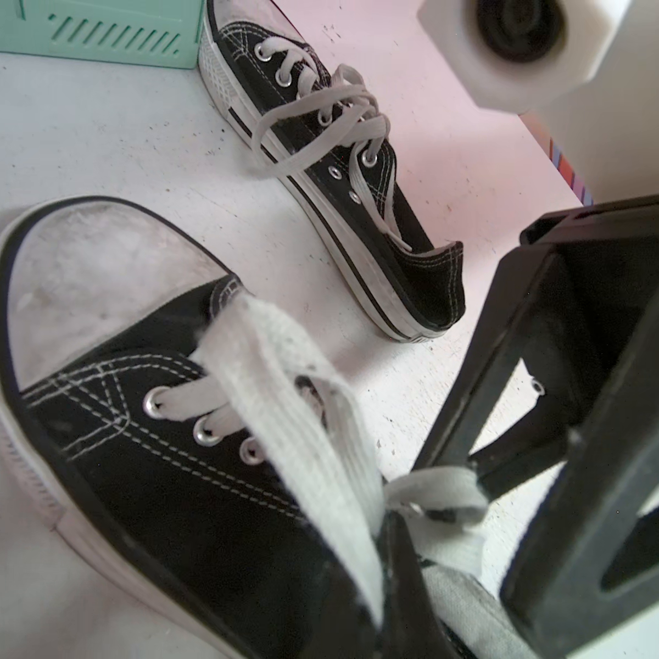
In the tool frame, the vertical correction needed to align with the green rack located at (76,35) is 124 mm up.
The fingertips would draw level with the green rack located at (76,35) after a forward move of 156 mm.
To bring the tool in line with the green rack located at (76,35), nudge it left.
